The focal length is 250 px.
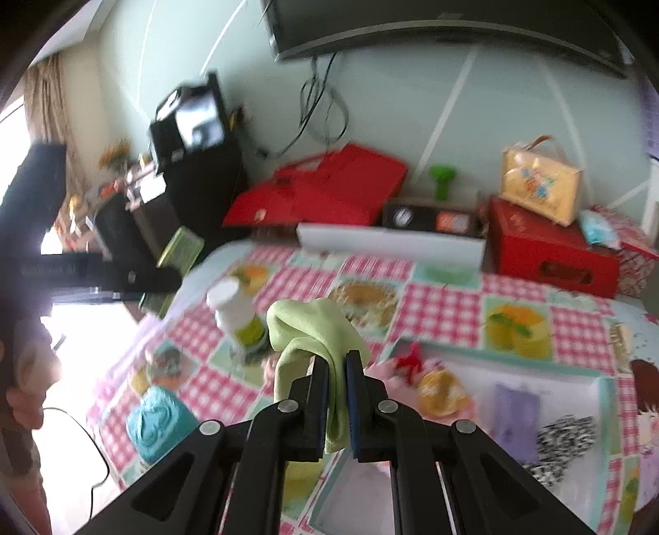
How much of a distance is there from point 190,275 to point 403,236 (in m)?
0.493

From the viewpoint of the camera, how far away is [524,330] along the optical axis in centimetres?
27.6

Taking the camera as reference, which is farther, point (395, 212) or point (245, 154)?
point (245, 154)

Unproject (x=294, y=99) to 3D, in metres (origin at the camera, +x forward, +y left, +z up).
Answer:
(0.636, 0.128, 0.610)

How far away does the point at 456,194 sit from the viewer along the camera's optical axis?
2.042 feet

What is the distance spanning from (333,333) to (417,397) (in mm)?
148

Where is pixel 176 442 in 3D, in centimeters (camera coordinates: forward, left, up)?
(17.0, 14.6, -14.2)

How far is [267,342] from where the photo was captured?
14.18 inches

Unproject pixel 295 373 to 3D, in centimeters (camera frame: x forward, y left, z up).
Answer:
(12.7, 2.0, -4.4)

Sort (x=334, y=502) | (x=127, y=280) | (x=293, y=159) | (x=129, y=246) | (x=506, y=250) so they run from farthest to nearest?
(x=293, y=159)
(x=129, y=246)
(x=506, y=250)
(x=334, y=502)
(x=127, y=280)

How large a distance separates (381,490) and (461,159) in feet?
2.393

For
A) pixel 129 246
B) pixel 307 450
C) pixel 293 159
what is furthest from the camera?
pixel 293 159

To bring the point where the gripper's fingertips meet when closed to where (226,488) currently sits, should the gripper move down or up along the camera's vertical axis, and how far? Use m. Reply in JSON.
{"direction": "down", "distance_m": 0.023}

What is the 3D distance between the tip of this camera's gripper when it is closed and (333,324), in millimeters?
19

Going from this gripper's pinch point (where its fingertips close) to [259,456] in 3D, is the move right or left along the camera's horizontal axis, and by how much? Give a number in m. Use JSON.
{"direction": "left", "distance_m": 0.021}

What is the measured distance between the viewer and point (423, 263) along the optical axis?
0.424 meters

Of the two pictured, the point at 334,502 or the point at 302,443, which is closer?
the point at 302,443

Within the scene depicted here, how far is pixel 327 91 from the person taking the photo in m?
0.582

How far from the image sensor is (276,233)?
0.780m

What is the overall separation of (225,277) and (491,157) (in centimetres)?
73.2

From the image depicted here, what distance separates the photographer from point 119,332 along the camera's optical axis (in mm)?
765

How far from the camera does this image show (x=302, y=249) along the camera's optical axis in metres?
0.530

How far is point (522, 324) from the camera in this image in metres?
0.282

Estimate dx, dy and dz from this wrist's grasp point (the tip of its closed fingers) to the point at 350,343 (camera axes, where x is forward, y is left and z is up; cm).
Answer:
(-0.2, -0.7, 0.9)

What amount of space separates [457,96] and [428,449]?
0.729 meters

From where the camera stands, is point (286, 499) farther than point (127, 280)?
Yes

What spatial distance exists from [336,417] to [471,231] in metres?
0.427
